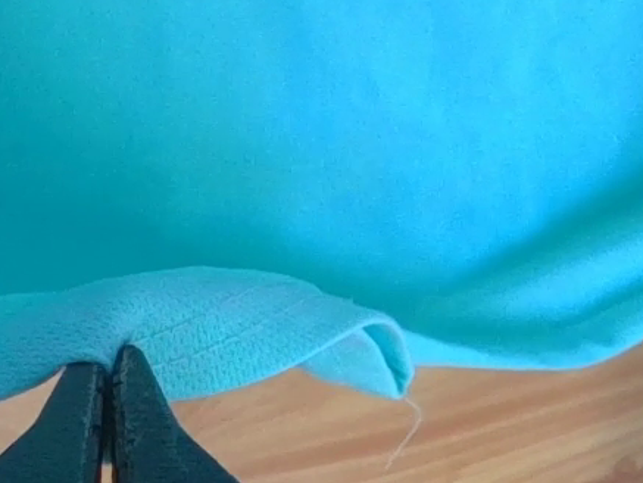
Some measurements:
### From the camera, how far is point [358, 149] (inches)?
Roughly 14.0 in.

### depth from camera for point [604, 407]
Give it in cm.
Roughly 49.5 cm.

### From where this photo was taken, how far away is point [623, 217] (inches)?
Roughly 17.0 in.

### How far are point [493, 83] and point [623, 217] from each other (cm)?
Roughly 8.8 cm.

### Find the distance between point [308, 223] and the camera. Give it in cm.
Roughly 34.8 cm.

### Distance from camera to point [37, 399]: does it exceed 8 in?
Yes.

